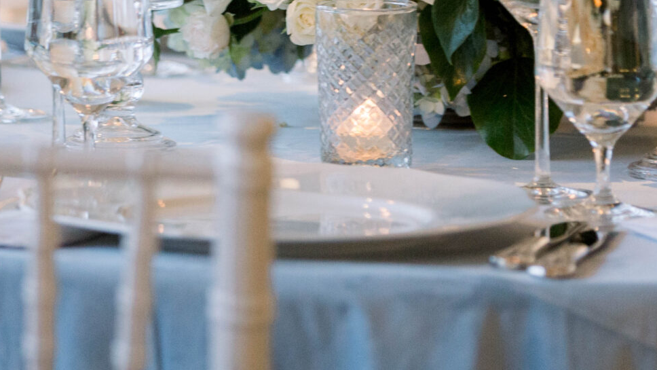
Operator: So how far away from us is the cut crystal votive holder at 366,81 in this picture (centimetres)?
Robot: 191
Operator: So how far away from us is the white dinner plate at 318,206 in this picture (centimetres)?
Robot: 174
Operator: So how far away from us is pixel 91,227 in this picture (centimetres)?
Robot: 168
